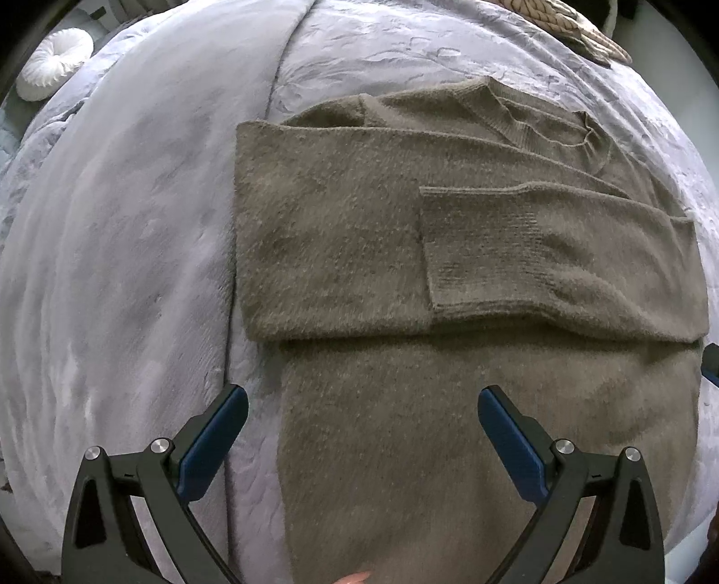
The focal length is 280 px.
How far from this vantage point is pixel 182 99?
159 millimetres

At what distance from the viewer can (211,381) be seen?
128 mm

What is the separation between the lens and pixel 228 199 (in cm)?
15.7

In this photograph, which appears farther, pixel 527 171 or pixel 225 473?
pixel 527 171

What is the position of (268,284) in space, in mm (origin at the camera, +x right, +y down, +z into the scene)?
(-46, -4, 135)

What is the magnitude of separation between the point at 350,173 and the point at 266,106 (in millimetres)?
107

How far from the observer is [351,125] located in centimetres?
17.4

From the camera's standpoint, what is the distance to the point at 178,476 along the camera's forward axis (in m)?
0.05

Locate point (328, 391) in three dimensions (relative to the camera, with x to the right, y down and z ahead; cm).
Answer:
(-1.5, 4.8, 12.9)

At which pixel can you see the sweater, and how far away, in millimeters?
(405, 450), 118 millimeters

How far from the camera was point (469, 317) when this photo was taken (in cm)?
13.1

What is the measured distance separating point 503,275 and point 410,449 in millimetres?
105

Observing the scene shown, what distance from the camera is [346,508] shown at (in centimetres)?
11.3

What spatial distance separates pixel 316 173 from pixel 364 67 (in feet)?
0.45

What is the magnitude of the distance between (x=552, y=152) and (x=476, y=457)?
0.23 m

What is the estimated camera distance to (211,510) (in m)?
0.10

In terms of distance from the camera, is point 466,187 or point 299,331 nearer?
point 299,331
